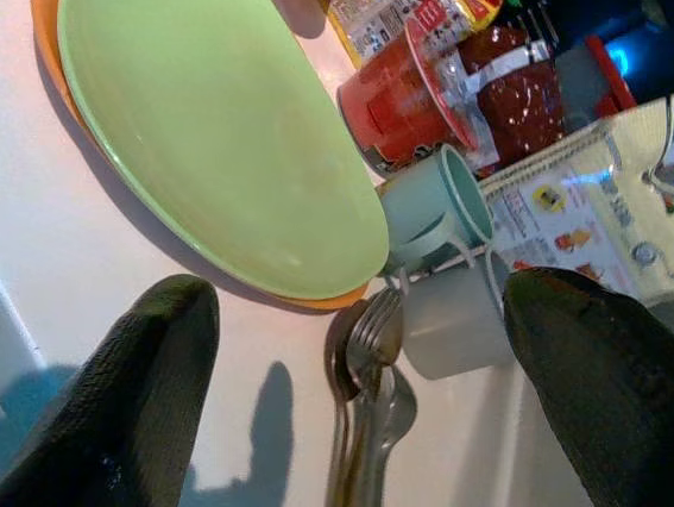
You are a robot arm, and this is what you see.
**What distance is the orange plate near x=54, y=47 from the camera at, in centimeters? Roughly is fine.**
about 17 cm

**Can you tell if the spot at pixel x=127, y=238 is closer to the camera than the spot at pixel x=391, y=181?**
yes

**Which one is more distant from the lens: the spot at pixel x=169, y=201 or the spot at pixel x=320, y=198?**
the spot at pixel x=320, y=198

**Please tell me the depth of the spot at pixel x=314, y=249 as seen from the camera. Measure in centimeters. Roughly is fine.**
about 27 cm

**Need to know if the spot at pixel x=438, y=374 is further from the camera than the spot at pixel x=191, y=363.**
yes

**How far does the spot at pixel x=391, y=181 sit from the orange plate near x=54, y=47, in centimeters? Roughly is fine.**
about 25 cm

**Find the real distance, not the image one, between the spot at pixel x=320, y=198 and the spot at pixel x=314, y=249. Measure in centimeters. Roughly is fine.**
about 5 cm

